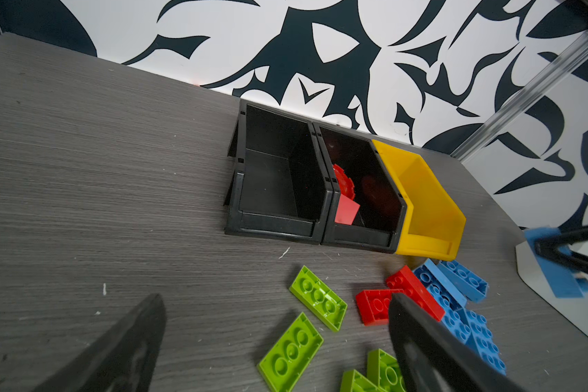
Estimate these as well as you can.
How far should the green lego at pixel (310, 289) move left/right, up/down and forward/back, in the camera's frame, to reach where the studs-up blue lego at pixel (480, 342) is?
Right 0.220 metres, then down 0.076 metres, then forward 0.027 metres.

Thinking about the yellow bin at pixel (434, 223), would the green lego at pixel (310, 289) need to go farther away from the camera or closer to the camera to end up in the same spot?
Farther.

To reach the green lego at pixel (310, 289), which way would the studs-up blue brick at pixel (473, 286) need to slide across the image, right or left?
Left.

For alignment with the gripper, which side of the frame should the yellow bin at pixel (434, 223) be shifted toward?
Left.

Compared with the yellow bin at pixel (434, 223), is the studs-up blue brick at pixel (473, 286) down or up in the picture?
Down.

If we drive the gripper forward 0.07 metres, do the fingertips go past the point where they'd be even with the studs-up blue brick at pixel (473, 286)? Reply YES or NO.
NO.

